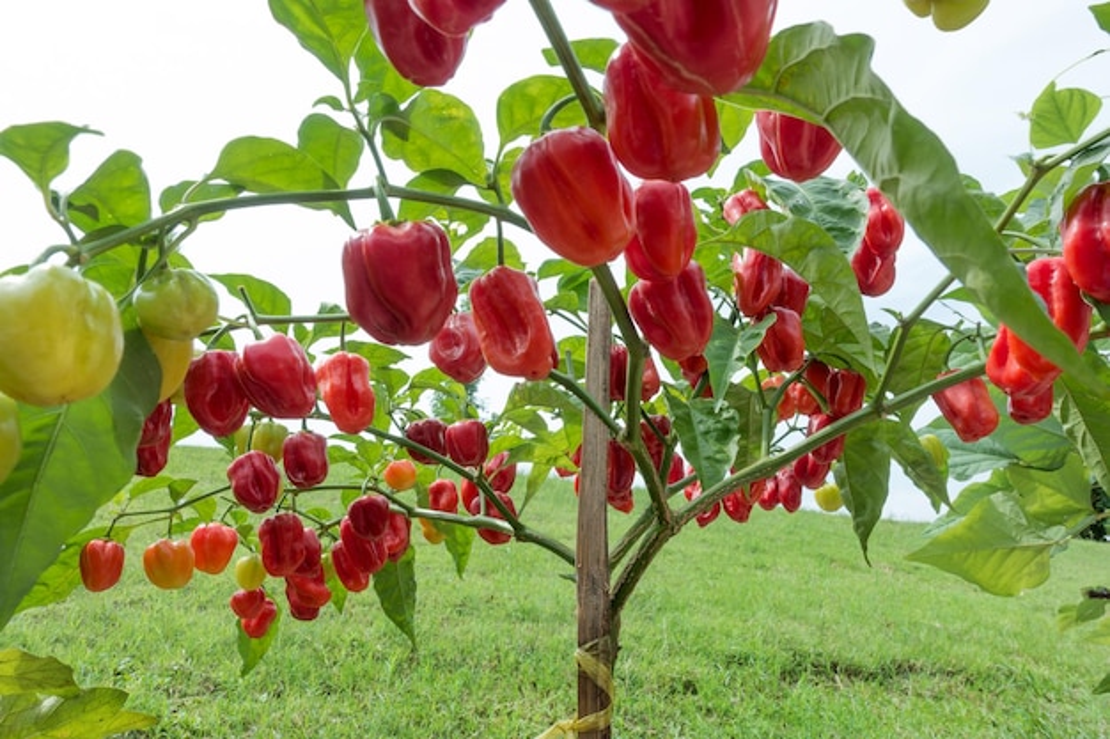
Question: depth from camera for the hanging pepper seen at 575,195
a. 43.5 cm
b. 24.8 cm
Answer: a.

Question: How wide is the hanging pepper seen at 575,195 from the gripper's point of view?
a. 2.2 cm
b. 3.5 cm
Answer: b.

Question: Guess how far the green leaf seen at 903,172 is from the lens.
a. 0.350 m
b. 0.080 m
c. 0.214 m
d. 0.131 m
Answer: a.

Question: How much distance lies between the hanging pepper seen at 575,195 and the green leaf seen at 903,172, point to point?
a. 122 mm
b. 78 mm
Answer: a.

